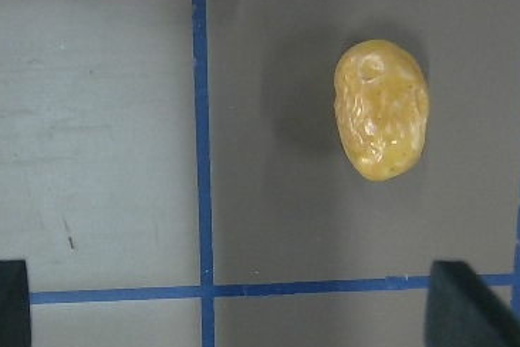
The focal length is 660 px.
Give me the width of the potato, please. Reply in plain English.
The potato: about 61 mm.
The potato — real length? Reply in plain English.
Probably 93 mm.
what is distance of the potato to the camera
Reply in plain English.
Its depth is about 432 mm.
